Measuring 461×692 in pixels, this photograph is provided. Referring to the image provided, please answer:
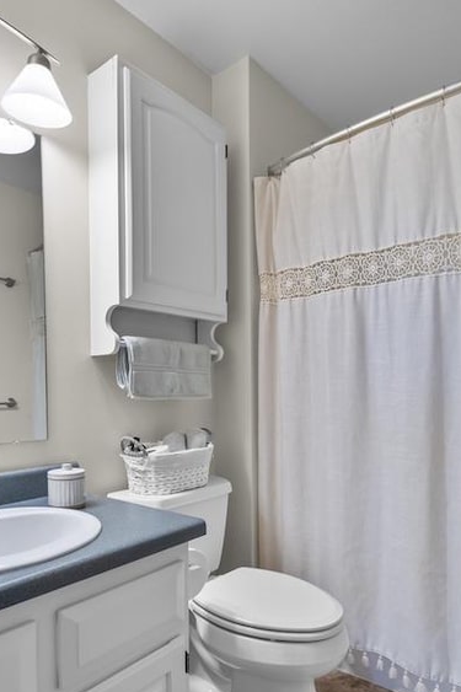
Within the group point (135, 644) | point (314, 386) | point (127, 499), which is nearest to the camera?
point (135, 644)

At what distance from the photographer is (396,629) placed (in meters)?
1.54

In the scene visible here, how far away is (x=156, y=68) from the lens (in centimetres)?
190

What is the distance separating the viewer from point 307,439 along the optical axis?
1810 millimetres

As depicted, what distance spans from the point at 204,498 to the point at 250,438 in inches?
15.8

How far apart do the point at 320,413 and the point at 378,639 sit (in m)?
0.80

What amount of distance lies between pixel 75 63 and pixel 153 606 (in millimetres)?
1620

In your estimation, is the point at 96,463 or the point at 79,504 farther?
the point at 96,463

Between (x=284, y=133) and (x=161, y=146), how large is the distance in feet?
2.61

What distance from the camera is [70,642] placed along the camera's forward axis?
0.83 metres

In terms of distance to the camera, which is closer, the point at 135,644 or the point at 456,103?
the point at 135,644

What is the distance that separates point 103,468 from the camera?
155cm

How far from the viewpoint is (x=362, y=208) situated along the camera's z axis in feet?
5.72

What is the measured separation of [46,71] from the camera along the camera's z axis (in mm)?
1343

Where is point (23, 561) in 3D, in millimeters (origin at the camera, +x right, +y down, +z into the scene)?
(-365, 383, 807)

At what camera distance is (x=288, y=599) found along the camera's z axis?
1.38 metres

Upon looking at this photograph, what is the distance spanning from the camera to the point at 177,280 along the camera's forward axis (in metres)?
1.68

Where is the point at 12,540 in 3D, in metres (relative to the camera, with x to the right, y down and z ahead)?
(-0.52, 0.47, 1.10)

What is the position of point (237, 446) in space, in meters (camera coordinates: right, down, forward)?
(0.03, 0.43, 1.96)

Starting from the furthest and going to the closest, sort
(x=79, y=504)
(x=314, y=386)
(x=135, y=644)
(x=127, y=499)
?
(x=314, y=386) > (x=127, y=499) > (x=79, y=504) > (x=135, y=644)

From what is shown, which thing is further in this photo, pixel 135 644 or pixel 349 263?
pixel 349 263

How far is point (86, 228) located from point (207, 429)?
91 cm

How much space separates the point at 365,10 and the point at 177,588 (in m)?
2.00
